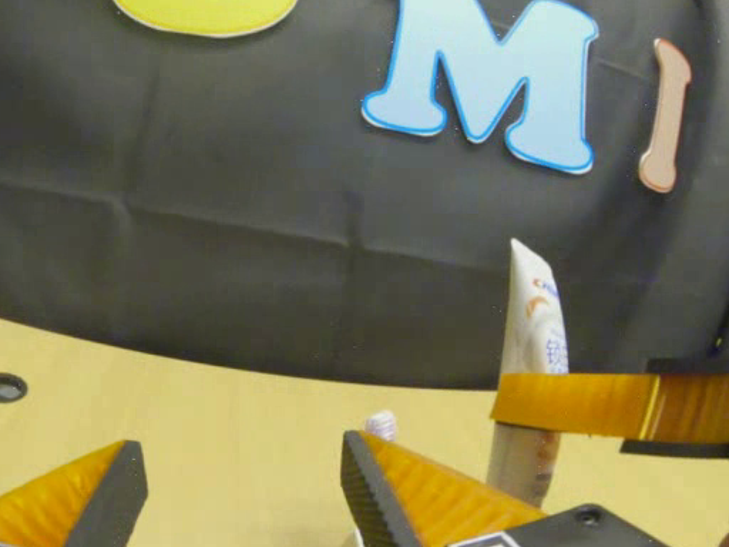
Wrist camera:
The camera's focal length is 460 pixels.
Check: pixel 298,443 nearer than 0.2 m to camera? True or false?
False.
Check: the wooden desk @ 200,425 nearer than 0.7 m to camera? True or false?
True.
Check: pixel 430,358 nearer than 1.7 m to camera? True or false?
True.
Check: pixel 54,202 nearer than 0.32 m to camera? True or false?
False.
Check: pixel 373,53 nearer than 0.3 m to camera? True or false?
False.
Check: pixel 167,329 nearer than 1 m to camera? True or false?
True.
